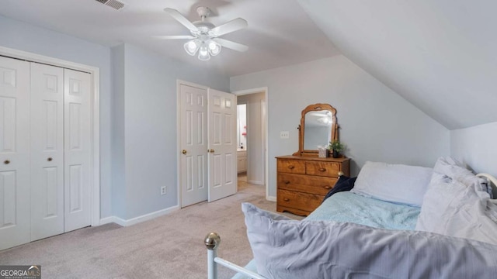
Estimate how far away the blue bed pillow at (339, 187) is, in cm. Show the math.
Edge pixels: (322, 201), (356, 177)
Physical size ≈ 42.6 cm
Size in the image = √((356 − 322)² + (201 − 177)²) = 42 px
Focal length ≈ 230 px
Depth = focal length × physical size ÷ size in the image = 230 × 42.6 ÷ 42 = 233.3 cm
